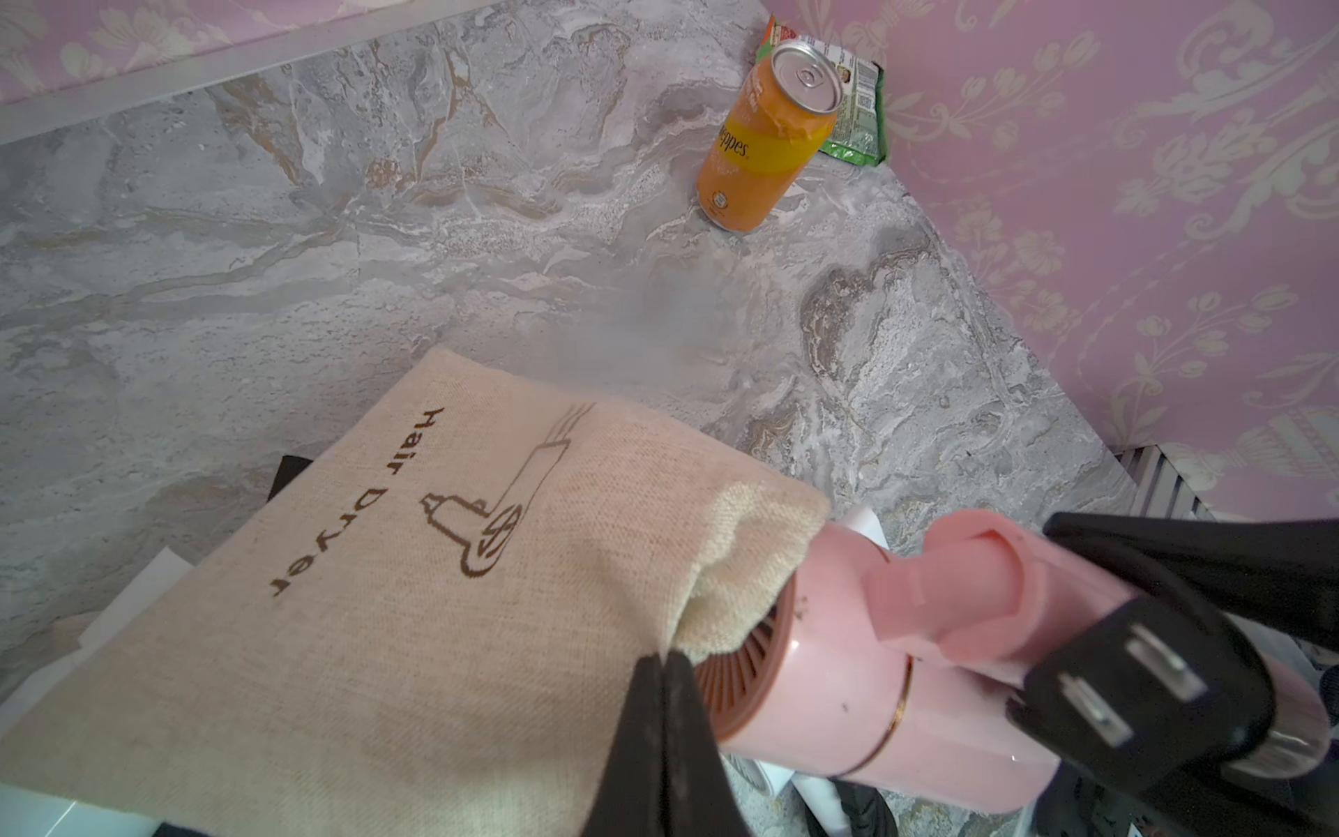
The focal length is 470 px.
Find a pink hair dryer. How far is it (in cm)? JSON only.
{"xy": [867, 684], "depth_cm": 11.2}
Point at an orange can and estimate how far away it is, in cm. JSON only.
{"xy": [783, 114], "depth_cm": 29.5}
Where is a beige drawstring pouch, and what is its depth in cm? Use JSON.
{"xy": [379, 672], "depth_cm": 12.4}
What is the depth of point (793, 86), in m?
0.295
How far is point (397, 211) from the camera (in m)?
0.306
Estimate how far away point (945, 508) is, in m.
0.397
